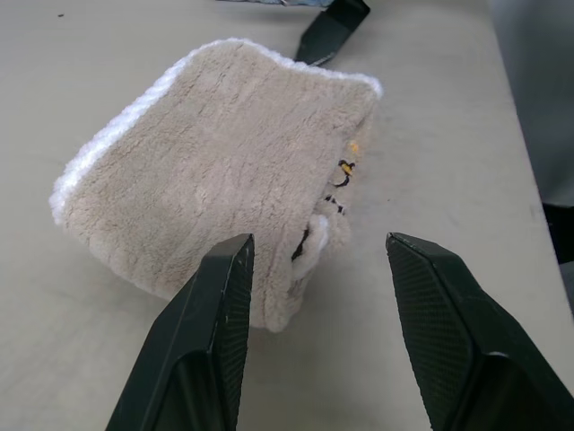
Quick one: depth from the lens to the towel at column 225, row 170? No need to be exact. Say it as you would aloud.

one hundred fifty-five millimetres

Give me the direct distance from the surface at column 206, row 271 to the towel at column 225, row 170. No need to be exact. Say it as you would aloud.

eighty-seven millimetres

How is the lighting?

The lighting is soft and fairly even, without harsh shadows.

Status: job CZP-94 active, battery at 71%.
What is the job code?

The job code is CZP-94.

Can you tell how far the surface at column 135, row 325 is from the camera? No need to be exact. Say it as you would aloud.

one hundred forty-six millimetres

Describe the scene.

A beige, fluffy towel with a white stitched edge lies folded on a plain, light-coloured surface. Two dark gripper fingers reach in from the bottom of the view. A dark object and a bit of something blue are partly visible at the top.

